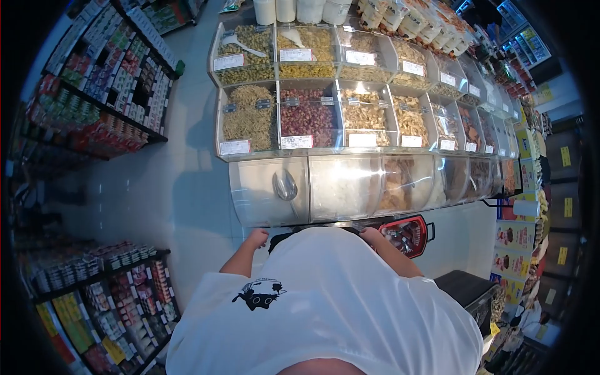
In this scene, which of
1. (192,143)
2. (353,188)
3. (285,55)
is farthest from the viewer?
(192,143)

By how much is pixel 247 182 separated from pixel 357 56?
2.274 feet

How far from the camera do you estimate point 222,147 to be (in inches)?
21.44

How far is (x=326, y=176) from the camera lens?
0.841 meters

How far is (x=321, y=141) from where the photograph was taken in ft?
1.960

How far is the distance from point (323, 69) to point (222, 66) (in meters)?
0.310

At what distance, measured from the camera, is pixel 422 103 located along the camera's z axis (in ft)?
2.054

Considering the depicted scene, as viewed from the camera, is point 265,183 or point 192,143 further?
point 192,143

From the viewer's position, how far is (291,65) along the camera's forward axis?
1.595ft

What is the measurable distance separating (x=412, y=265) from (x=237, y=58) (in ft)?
2.478

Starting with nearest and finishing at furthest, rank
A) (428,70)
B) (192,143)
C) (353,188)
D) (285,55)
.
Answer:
1. (285,55)
2. (428,70)
3. (353,188)
4. (192,143)

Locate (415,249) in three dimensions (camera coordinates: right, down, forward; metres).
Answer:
(0.945, 0.477, 1.296)

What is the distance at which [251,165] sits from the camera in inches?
32.97

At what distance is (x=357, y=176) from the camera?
83.3cm

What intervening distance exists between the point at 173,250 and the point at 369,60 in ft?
6.382

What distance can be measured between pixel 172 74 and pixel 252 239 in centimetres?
208.1

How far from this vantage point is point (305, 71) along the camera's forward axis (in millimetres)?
521

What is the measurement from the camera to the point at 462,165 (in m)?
0.909

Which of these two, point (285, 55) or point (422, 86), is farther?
point (422, 86)

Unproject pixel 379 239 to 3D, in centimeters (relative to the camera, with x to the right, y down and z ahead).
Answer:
(28.6, 17.3, 63.0)

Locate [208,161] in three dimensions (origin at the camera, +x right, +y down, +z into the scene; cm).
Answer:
(-84.3, -27.6, 162.7)

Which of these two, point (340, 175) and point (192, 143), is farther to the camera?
point (192, 143)

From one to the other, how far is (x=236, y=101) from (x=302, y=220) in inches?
22.90
